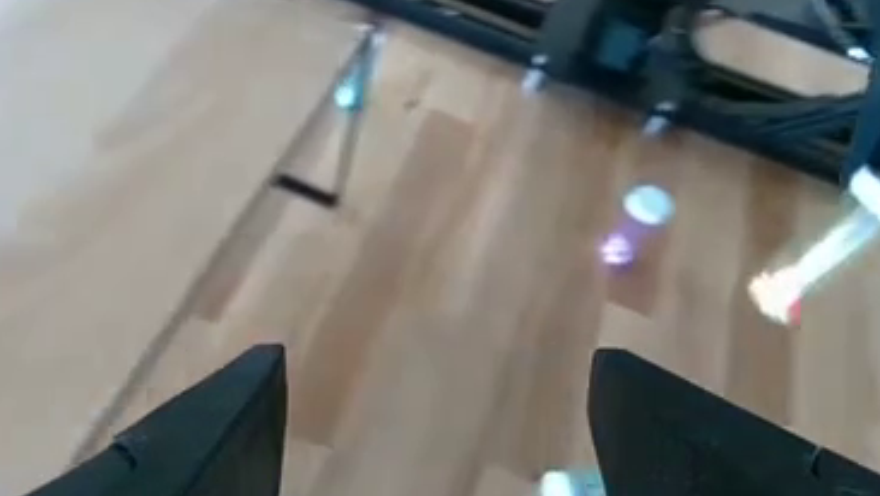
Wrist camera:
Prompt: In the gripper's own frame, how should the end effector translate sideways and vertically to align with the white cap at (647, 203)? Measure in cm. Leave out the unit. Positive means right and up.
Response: (+15.9, -8.7)

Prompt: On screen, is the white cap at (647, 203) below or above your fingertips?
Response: above

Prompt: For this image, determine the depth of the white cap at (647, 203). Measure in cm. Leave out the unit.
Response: 50.1

